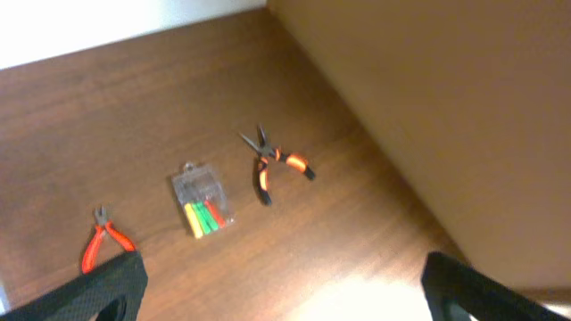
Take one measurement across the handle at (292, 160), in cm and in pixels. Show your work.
Real size ~ 8.9 cm
Edges: (276, 150), (314, 174)
Size in the image = sqrt((314 - 276)**2 + (174 - 150)**2) = 45 px
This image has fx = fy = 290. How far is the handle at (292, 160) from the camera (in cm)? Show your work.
Distance = focal length * real size / size in the image = 290 * 8.9 / 45 = 57.4 cm
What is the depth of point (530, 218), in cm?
44.5
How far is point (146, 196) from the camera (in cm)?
48.1
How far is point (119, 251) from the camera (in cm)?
43.7
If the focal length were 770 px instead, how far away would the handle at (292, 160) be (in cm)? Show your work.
Distance = focal length * real size / size in the image = 770 * 8.9 / 45 = 152.3 cm
